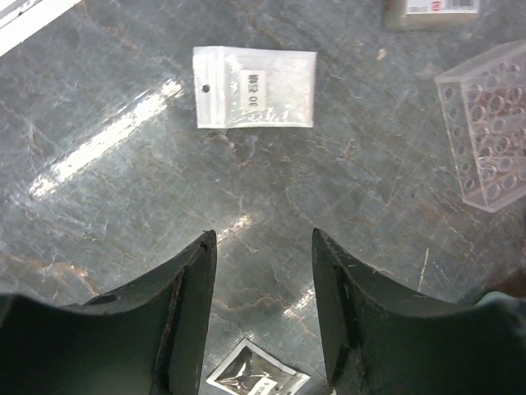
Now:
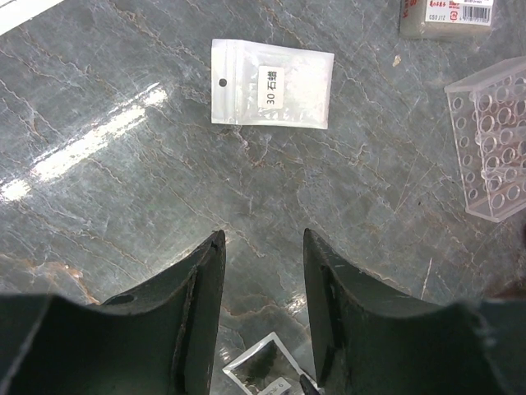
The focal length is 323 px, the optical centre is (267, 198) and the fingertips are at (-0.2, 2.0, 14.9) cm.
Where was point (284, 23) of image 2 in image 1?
[263, 25]
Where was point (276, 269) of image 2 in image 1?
[269, 264]
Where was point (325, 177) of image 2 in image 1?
[314, 174]
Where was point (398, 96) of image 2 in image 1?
[385, 90]
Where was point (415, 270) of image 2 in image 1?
[411, 261]
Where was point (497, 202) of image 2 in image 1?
[492, 192]
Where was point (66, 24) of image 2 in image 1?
[55, 43]
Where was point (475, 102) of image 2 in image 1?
[463, 92]
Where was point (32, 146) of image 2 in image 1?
[33, 159]
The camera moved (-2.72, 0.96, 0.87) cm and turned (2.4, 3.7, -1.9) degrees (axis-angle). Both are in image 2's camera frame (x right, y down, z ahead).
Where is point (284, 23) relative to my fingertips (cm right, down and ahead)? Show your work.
In image 1: (263, 25)
Lens distortion: small
With the camera's turn undone = (263, 25) rotated by (-2.4, -3.7, 1.9) degrees = (248, 41)
Shift in x = 248 - 284 = -36 px
Pixels from centre = 248 - 267 = -19 px
Depth = (focal length * move right - pixels from centre * move ahead) / shift = (323 * (-2.72) - (-19) * 0.87) / (-36) = (-878.56 - (-16.53)) / (-36) = -862.03 / (-36) = 23.9 cm
Right of the camera ≈ 1.2 cm
Down from the camera ≈ -13.1 cm
From the fingertips = (right, down, depth) - fingertips = (1.2, -13.1, 23.9) - (-0.2, 2.0, 14.9) = (1.4, -15.1, 9.0) cm
Between the fingers? no
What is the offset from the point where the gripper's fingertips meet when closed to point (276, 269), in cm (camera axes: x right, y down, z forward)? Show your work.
In image 1: (269, 264)
Lens distortion: small
With the camera's turn undone = (269, 264) rotated by (-2.4, -3.7, 1.9) degrees = (246, 278)
Shift in x = 246 - 276 = -30 px
Pixels from centre = 246 - 267 = -21 px
Depth = (focal length * move right - pixels from centre * move ahead) / shift = (323 * (-2.72) - (-21) * 0.87) / (-30) = (-878.56 - (-18.27)) / (-30) = -860.29 / (-30) = 28.7 cm
Right of the camera = (x - centre x) * depth / focal length = (276 - 267) * 28.7 / 323 = 0.8 cm
Down from the camera = (y - centre y) * depth / focal length = (269 - 198) * 28.7 / 323 = 6.3 cm
From the fingertips = (right, down, depth) - fingertips = (0.8, 6.3, 28.7) - (-0.2, 2.0, 14.9) = (1.0, 4.3, 13.8) cm
Between the fingers? no
